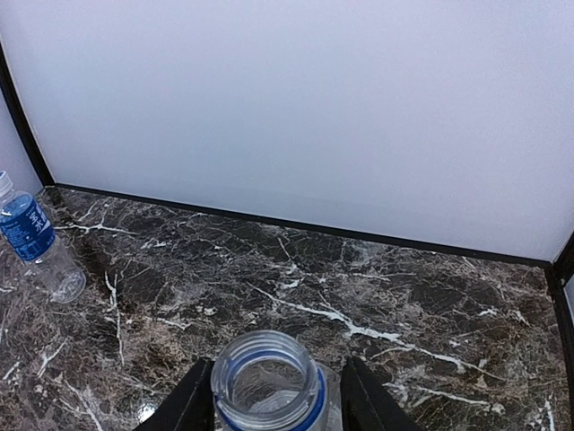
* **left or right the blue-labelled bottle seen at <27, 228>:** left
* **end effector to the blue-labelled bottle seen at <27, 228> axial:** 194 mm
